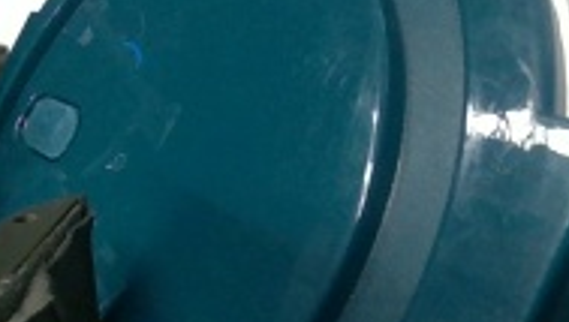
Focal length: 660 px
Input: please estimate depth for the lid at 251,185
Measure in cm.
Output: 8.5 cm.
Input: Please compare the spot at 459,10 and the spot at 4,109 and say which is nearer to the camera.
Output: The spot at 459,10.
Input: is the spot at 197,34 behind the spot at 88,302 depth-wise
Output: Yes.
Input: How far off is the spot at 136,308 from whoever took this picture in cm?
Output: 9.0 cm.
Input: The spot at 242,100 is how far from the camera in cm?
Output: 10.5 cm.
Input: what is distance of the spot at 365,251 to the camera
Measure in cm.
Output: 7.2 cm.
Input: What is the Euclidean distance between the lid at 251,185 and the spot at 4,109 in cm?
Output: 9.6 cm.
Input: How far apart, point to point, are the spot at 459,10 and the spot at 136,308 in cm?
Output: 5.9 cm.
